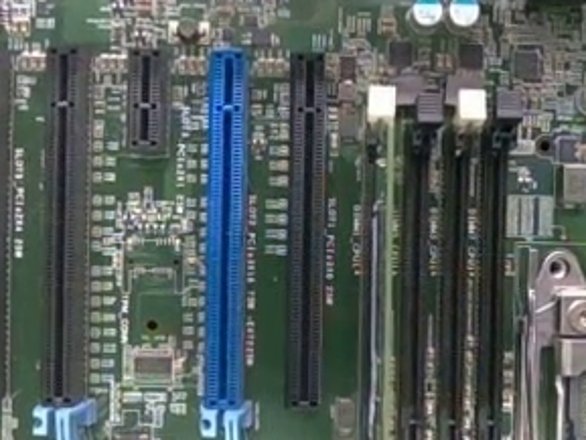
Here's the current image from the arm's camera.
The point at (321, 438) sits 20.7cm from the camera.
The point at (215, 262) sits 20.6cm from the camera.
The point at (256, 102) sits 21.4cm from the camera.
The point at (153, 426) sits 20.9cm from the camera.
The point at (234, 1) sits 21.5cm from the camera.
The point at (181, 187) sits 21.3cm from the camera.
